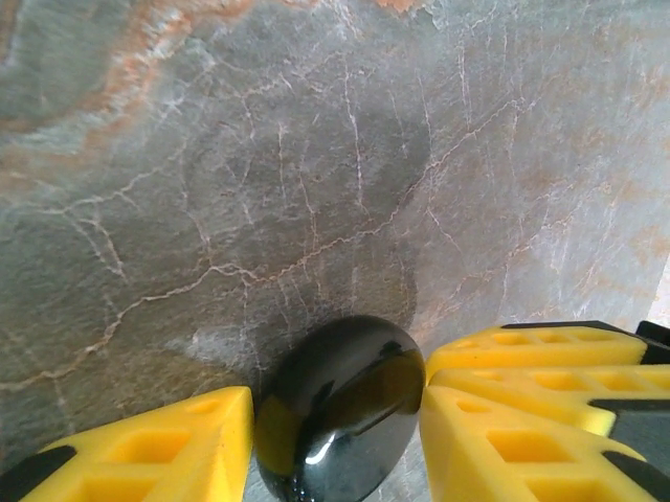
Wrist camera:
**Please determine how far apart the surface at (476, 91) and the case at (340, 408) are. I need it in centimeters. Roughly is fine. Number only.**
10

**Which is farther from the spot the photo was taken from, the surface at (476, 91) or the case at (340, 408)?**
surface at (476, 91)

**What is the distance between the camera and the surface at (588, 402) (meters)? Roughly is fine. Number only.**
0.08

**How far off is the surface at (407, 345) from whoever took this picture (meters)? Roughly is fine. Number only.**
0.10

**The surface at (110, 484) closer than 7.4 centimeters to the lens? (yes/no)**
Yes.

